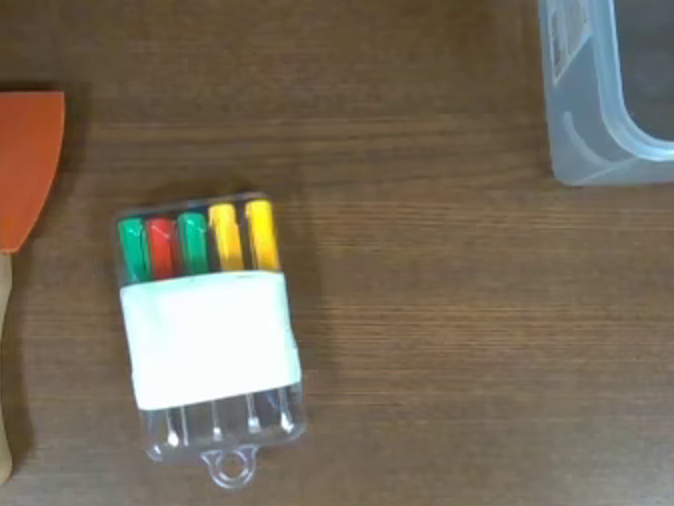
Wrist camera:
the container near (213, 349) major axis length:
128 millimetres
